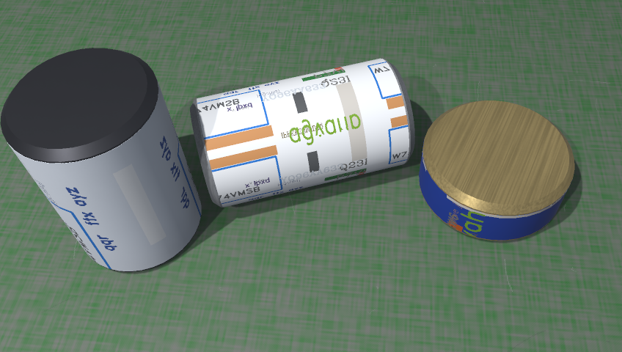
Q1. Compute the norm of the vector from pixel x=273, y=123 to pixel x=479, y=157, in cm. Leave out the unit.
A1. 11.8

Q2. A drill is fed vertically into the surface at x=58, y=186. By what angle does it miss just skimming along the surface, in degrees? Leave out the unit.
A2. 0

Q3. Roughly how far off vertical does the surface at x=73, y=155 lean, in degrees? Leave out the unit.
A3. 45

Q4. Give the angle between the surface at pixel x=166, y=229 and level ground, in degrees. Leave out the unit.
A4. 90

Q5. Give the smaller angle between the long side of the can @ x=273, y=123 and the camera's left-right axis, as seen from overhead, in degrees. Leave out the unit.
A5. 14

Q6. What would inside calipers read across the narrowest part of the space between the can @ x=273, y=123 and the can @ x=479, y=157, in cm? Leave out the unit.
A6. 0.5

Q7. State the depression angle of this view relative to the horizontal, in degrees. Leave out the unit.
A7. 53

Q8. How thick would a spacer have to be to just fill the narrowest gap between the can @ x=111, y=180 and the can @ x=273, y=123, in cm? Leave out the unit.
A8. 0.8

